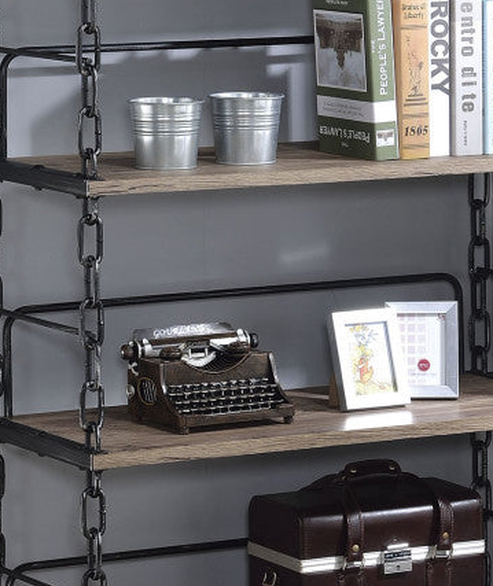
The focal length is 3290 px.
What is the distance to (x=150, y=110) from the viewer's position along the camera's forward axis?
5.58m

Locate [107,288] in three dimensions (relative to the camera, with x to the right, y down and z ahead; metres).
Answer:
(-0.26, -0.01, 6.23)

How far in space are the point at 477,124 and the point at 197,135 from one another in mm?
569

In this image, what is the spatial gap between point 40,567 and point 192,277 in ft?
2.07

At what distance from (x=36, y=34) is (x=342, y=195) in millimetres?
776

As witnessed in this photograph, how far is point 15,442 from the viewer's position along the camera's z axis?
5832 mm

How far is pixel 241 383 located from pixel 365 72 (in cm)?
60

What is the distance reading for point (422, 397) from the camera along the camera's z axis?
6151mm

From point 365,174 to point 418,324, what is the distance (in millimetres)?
617

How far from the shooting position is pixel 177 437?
18.6 ft

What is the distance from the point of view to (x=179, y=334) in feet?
19.2

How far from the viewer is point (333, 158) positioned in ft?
19.4

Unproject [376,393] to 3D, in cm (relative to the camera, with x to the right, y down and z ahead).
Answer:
(24, 18, 605)

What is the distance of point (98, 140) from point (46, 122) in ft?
2.53

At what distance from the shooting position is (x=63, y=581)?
245 inches

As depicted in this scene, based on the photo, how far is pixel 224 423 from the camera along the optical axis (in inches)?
227

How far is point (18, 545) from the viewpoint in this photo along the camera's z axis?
616cm

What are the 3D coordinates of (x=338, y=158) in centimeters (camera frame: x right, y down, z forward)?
(17, -24, 590)
